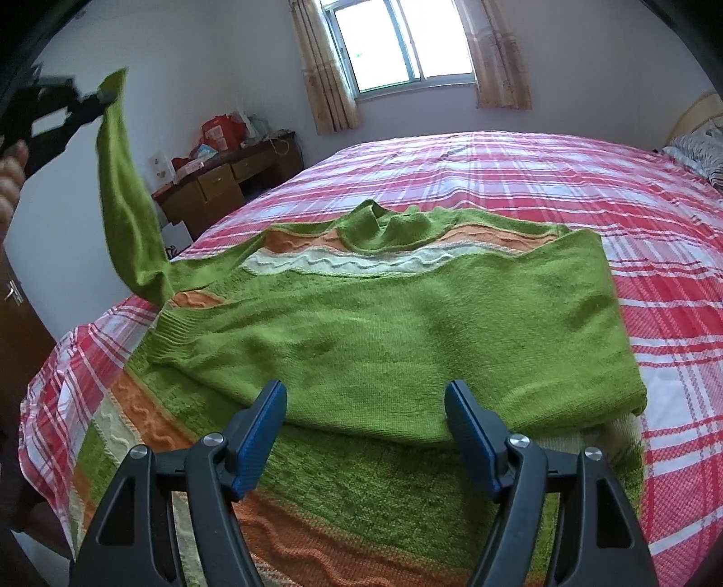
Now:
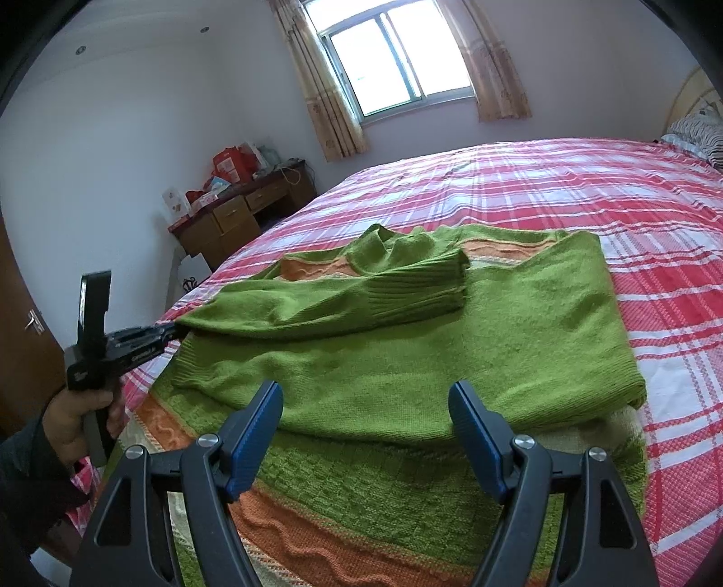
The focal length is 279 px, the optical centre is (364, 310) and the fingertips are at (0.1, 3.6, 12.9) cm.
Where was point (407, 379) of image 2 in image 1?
[406, 369]
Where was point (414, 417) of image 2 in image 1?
[416, 414]
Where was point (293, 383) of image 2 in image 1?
[279, 366]
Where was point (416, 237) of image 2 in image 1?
[412, 216]
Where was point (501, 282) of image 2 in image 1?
[503, 272]
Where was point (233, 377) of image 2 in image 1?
[214, 357]
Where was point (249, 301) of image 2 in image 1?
[231, 273]
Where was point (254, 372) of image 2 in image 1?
[236, 352]
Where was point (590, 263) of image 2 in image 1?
[595, 263]
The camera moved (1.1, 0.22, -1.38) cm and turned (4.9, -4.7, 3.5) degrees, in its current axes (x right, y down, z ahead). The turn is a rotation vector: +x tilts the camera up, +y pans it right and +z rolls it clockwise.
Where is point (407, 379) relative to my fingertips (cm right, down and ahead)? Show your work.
In image 1: (406, 369)
Lens distortion: small
With the camera's turn undone = (406, 369) rotated by (-4.9, 4.7, -3.5) degrees = (435, 392)
Parallax in x = 435 − 407 = 28 px
Pixels from centre = 435 − 364 = 71 px
Depth = (focal length × move right − pixels from centre × move ahead) / parallax = (279 × 1.1 − 71 × (-1.38)) / 28 = (306.9 − (-97.98)) / 28 = 404.88 / 28 = 14.5 cm
Right of the camera = (x − centre x) × depth / focal length = (407 − 364) × 14.5 / 279 = 2.2 cm
Down from the camera = (y − centre y) × depth / focal length = (379 − 310) × 14.5 / 279 = 3.6 cm
From the fingertips = (right, down, depth) − fingertips = (2.2, 3.6, 14.5) − (0.1, 3.6, 12.9) = (2.1, 0.0, 1.6) cm
Is that point where the fingertips would close? no
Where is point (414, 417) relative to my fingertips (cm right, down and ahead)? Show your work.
In image 1: (416, 414)
Lens distortion: small
With the camera's turn undone = (416, 414) rotated by (-4.9, 4.7, -3.5) degrees = (450, 440)
Parallax in x = 450 − 414 = 36 px
Pixels from centre = 450 − 364 = 86 px
Depth = (focal length × move right − pixels from centre × move ahead) / parallax = (279 × 1.1 − 86 × (-1.38)) / 36 = (306.9 − (-118.68)) / 36 = 425.58 / 36 = 11.8 cm
Right of the camera ≈ 2.2 cm
Down from the camera ≈ 4.9 cm
From the fingertips = (right, down, depth) − fingertips = (2.2, 4.9, 11.8) − (0.1, 3.6, 12.9) = (2.1, 1.3, -1.1) cm
Is that point where the fingertips would close? maybe
